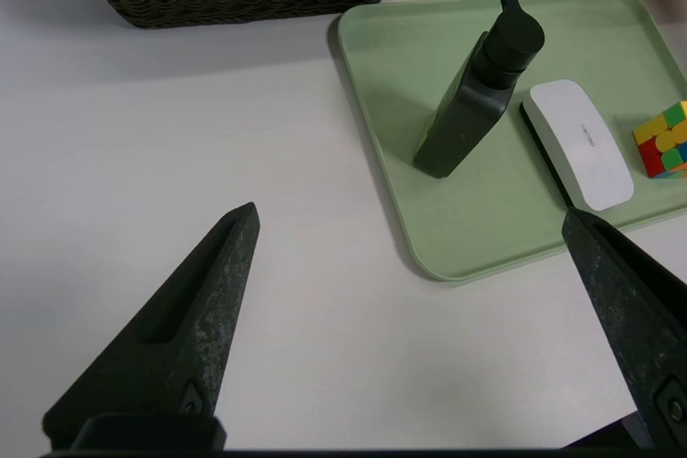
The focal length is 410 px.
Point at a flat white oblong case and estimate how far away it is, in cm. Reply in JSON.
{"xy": [577, 141], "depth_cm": 36.0}
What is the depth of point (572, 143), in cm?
35.9
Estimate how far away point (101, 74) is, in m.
0.315
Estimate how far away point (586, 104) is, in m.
0.380
